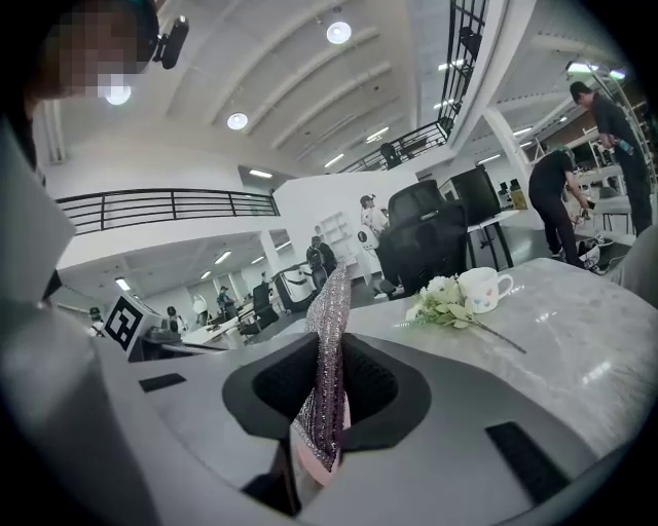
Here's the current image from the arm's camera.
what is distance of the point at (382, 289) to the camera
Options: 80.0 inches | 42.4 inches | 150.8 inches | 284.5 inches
42.4 inches
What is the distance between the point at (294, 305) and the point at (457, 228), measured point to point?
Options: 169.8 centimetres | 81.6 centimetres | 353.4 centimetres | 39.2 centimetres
353.4 centimetres
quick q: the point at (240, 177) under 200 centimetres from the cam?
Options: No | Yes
No
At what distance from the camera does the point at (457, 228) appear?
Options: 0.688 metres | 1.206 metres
0.688 metres
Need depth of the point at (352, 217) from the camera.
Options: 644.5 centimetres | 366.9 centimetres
366.9 centimetres
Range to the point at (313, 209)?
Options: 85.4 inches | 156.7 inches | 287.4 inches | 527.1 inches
156.7 inches
